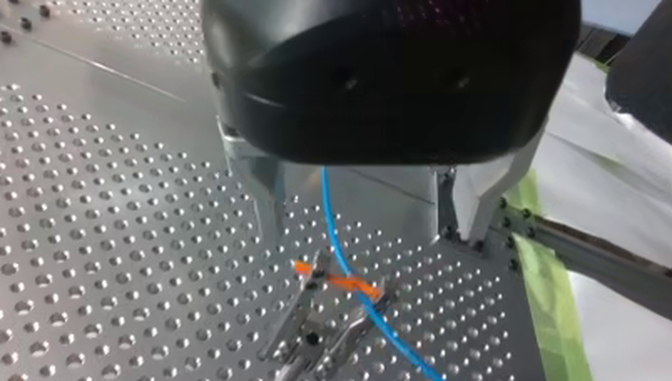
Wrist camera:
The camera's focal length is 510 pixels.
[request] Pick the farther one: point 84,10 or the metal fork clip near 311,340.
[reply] Point 84,10.
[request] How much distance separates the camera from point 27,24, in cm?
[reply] 46.2 centimeters.
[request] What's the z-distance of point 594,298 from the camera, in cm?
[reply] 49.3 centimeters.
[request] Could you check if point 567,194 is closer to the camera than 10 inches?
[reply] No.
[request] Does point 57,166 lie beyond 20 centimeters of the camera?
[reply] Yes.
